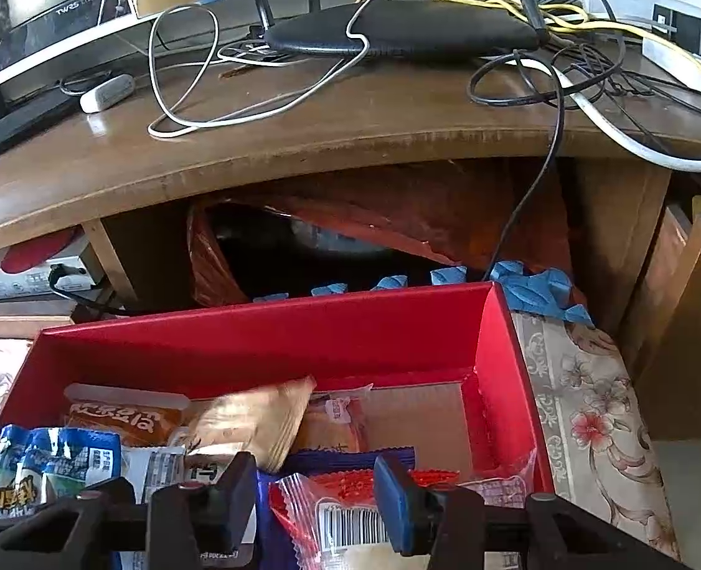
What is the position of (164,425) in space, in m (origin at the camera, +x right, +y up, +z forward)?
(-0.111, -0.082, 0.253)

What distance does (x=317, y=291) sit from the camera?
35.4cm

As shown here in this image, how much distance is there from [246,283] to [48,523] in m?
0.32

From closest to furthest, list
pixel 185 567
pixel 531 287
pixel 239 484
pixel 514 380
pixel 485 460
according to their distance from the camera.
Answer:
pixel 185 567 → pixel 239 484 → pixel 514 380 → pixel 485 460 → pixel 531 287

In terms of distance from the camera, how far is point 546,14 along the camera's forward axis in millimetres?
334

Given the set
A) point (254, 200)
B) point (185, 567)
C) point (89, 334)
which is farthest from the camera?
point (254, 200)

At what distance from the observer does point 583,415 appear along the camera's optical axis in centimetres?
23.9

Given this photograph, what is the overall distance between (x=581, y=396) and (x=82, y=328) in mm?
306

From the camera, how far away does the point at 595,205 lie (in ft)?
1.29

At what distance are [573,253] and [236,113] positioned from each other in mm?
344

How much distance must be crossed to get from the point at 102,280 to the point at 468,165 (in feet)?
1.05

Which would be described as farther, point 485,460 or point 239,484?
point 485,460

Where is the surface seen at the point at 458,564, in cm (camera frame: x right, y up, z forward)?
(1.8, -4.3, 6.2)

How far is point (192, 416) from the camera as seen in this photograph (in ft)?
0.87

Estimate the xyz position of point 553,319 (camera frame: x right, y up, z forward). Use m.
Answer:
(0.134, -0.019, 0.285)

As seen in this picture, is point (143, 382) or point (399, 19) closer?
point (143, 382)

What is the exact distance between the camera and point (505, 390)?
208mm

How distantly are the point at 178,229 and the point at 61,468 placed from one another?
247 mm

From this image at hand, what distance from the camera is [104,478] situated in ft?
0.52

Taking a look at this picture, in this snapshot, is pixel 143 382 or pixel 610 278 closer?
pixel 143 382

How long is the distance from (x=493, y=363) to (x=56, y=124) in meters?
0.49

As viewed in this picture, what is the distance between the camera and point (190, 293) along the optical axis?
1.269ft

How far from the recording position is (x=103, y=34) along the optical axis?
0.37 meters
